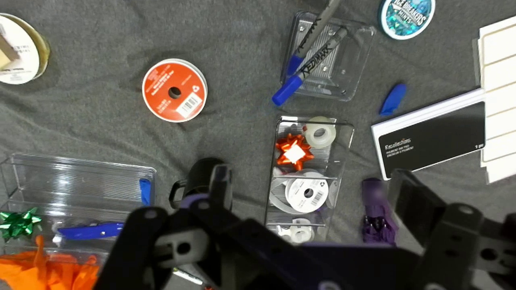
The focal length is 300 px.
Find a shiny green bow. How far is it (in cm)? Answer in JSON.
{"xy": [20, 224], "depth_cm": 52.9}
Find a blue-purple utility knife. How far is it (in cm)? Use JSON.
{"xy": [90, 230], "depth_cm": 55.2}
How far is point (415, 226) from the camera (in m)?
0.136
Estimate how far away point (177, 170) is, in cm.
56.7
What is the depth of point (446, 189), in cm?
61.9
